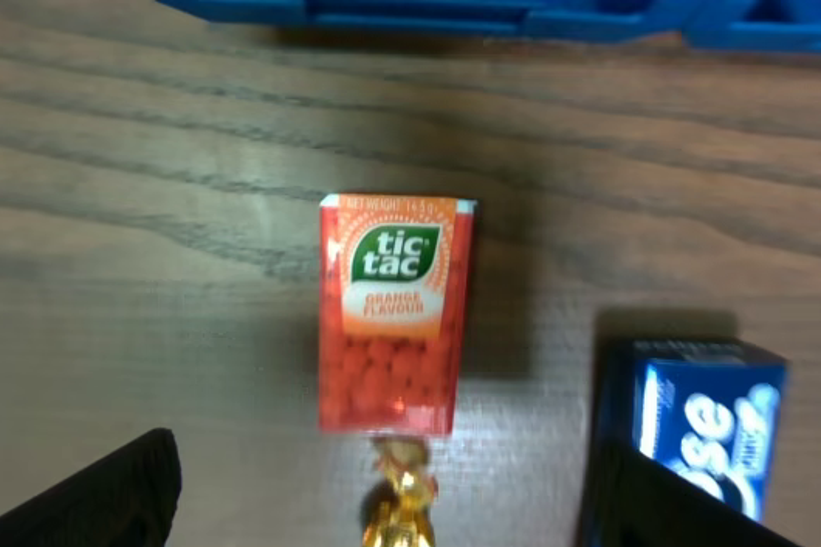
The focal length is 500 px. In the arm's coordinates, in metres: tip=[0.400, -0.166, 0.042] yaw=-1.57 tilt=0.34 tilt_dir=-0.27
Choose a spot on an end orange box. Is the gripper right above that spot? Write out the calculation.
End orange box: pixel (397, 310)
Going straight down, the gripper lands at: (370, 394)
Gap right in the picture ≈ 0.007 m
Gap up in the picture ≈ 0.023 m
Picture right, in the arm's axes = (cos(yaw), sin(yaw)) = (cos(-1.57), sin(-1.57)) = (0.001, -1.000)
Picture up, in the arm's axes = (-sin(yaw), cos(yaw)) = (1.000, 0.001)
Move = gap right × picture right + gap up × picture up = 0.007 × (0.001, -1.000) + 0.023 × (1.000, 0.001) = (0.023, -0.007) m
Target = tip + move = (0.400, -0.166) + (0.023, -0.007) = (0.423, -0.173) m
Length of the move = √(0.023² + (-0.007)²) = 0.024 m
Lined up (within 0.02 m)? 0.024 ≥ 0.02, so no
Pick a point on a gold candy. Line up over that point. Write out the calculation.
Gold candy: pixel (403, 504)
Going straight down, the gripper lands at: (370, 394)
Gap right in the picture ≈ 0.010 m
Gap up in the picture ≈ -0.037 m
Picture right, in the arm's axes = (cos(yaw), sin(yaw)) = (cos(-1.57), sin(-1.57)) = (0.001, -1.000)
Picture up, in the arm's axes = (-sin(yaw), cos(yaw)) = (1.000, 0.001)
Move = gap right × picture right + gap up × picture up = 0.010 × (0.001, -1.000) + (-0.037) × (1.000, 0.001) = (-0.037, -0.010) m
Target = tip + move = (0.400, -0.166) + (-0.037, -0.010) = (0.363, -0.176) m
Length of the move = √((-0.037)² + (-0.010)²) = 0.038 m
Lined up before moving (within 0.02 m)? 0.038 ≥ 0.02, so no
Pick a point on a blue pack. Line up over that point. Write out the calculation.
Blue pack: pixel (694, 426)
Going straight down, the gripper lands at: (370, 394)
Gap right in the picture ≈ 0.081 m
Gap up in the picture ≈ -0.005 m
Picture right, in the arm's axes = (cos(yaw), sin(yaw)) = (cos(-1.57), sin(-1.57)) = (0.001, -1.000)
Picture up, in the arm's axes = (-sin(yaw), cos(yaw)) = (1.000, 0.001)
Move = gap right × picture right + gap up × picture up = 0.081 × (0.001, -1.000) + (-0.005) × (1.000, 0.001) = (-0.005, -0.081) m
Target = tip + move = (0.400, -0.166) + (-0.005, -0.081) = (0.395, -0.247) m
Length of the move = √((-0.005)² + (-0.081)²) = 0.081 m
Lined up before moving (within 0.02 m)? 0.081 ≥ 0.02, so no
